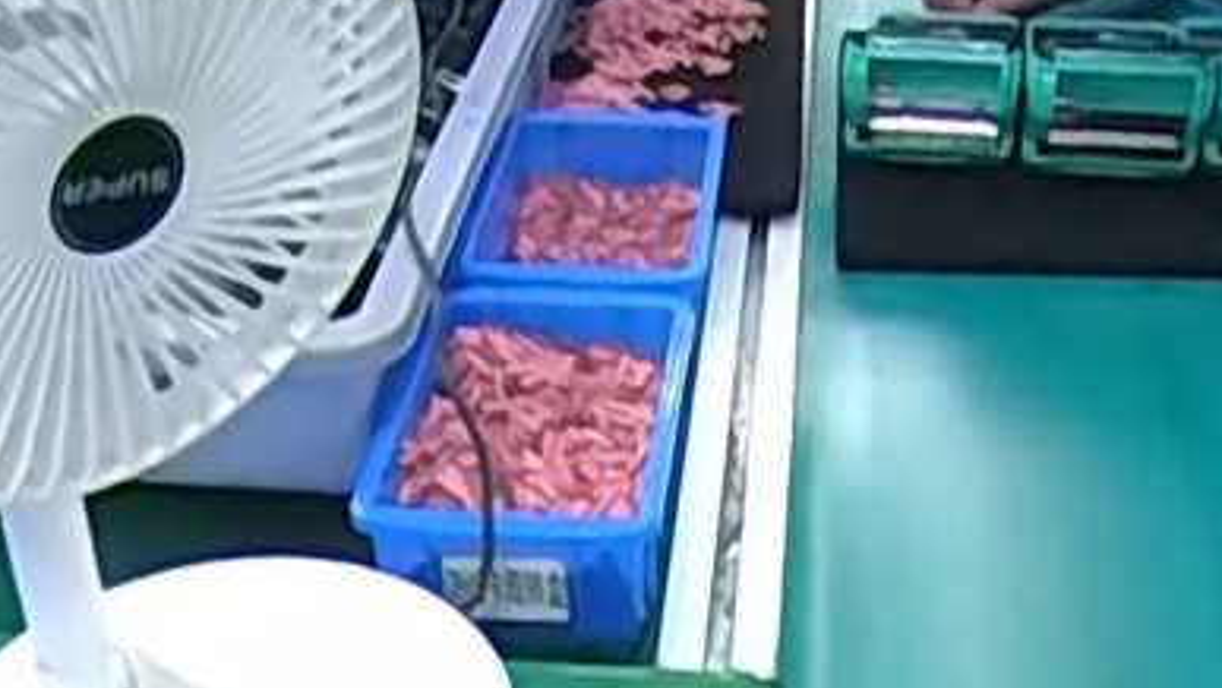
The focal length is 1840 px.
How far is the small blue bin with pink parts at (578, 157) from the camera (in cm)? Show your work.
Endpoints: (464, 217), (717, 217)
Physical size ≈ 10.1 cm
Size in the image = 717 - 464 = 253 px
Depth = focal length × physical size / size in the image = 1840 × 10.1 / 253 = 73.5 cm
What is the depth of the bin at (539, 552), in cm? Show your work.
Endpoints: (525, 286), (525, 652)
Physical size ≈ 12.4 cm
Size in the image = 652 - 286 = 366 px
Depth = focal length × physical size / size in the image = 1840 × 12.4 / 366 = 62.3 cm
